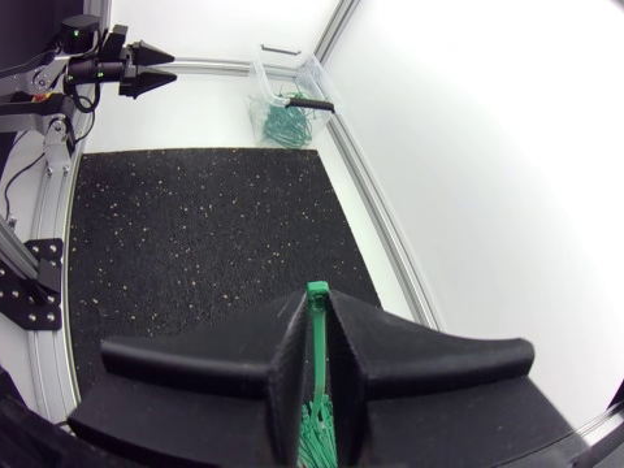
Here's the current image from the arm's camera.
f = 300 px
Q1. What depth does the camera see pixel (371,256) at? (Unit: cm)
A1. Pixel (371,256) sits about 66.3 cm away.

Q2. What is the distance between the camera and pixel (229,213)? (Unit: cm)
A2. Around 56.6 cm.

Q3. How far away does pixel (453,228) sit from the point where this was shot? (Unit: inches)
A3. Maybe 22.3 in.

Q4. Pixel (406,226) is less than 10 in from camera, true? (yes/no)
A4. No.

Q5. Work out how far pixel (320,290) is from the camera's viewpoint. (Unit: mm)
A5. Somewhere near 109 mm.

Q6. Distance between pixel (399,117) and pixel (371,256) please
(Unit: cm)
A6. About 34.3 cm, straight-line.

